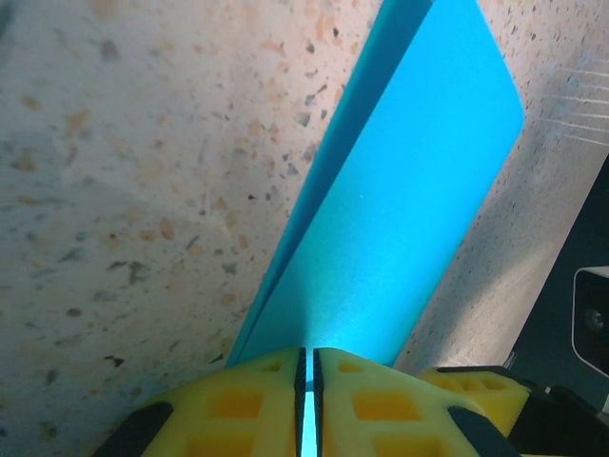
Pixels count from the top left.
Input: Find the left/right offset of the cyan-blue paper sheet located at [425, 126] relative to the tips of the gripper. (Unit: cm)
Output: Right 3.0 cm.
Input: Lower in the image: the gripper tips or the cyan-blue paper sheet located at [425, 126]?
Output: The gripper tips.
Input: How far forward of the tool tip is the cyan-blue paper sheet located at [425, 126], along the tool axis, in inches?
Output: About 1.2 in.
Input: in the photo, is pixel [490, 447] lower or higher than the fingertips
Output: Lower.
